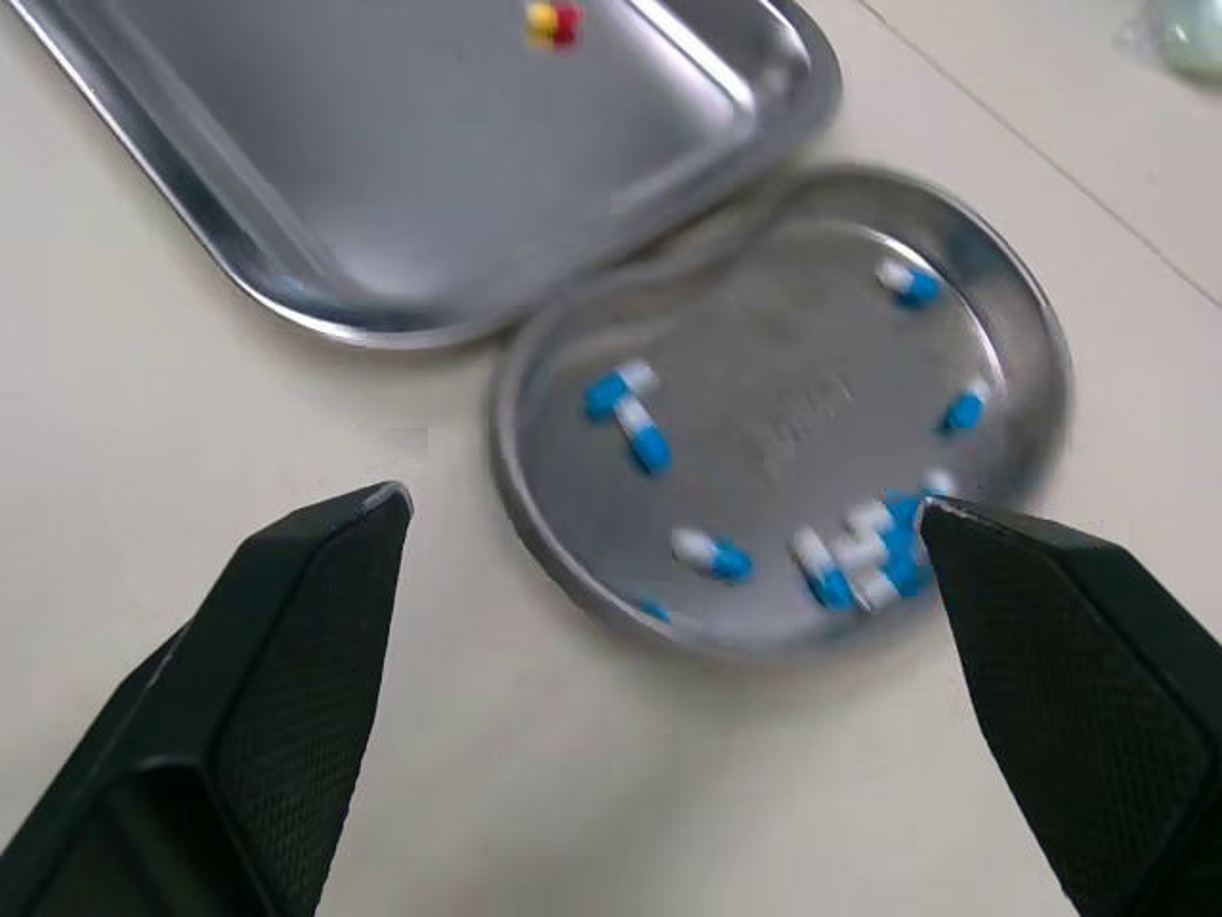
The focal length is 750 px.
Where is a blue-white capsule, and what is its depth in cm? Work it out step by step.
Position in the image: (701, 553)
Opposite edges: (671, 540), (752, 571)
Span in pixels = sqrt((752 - 671)**2 + (571 - 540)**2) = 87 px
True span ~ 2.1 cm
Distance = focal length * true span / span in pixels = 750 * 2.1 / 87 = 18.1 cm
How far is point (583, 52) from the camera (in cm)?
25.8
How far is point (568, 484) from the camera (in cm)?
18.4
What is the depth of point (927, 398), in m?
0.224
